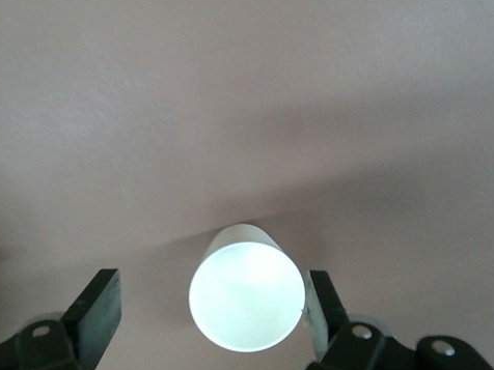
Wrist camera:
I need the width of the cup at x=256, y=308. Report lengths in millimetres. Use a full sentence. The width of the cup at x=256, y=308 is 77 millimetres.
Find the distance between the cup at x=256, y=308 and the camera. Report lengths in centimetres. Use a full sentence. From the viewpoint of this photo, the cup at x=256, y=308 is 27.0 centimetres away.
